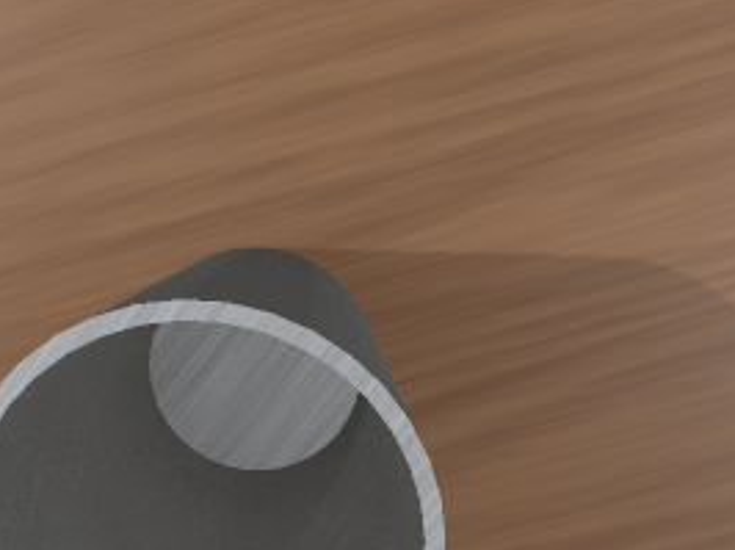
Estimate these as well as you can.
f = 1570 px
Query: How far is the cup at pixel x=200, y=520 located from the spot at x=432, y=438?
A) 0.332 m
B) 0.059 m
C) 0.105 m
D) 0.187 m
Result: B
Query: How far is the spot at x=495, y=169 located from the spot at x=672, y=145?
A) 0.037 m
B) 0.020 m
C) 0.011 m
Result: A
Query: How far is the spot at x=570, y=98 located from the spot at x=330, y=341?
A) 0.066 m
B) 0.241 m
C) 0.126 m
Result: C
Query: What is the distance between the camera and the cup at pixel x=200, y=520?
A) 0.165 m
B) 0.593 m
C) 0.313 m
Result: C
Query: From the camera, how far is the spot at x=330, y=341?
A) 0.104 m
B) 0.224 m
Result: B
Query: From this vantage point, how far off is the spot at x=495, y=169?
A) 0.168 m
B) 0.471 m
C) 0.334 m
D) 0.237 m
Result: C
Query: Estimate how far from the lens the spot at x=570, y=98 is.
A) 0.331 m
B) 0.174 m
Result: A
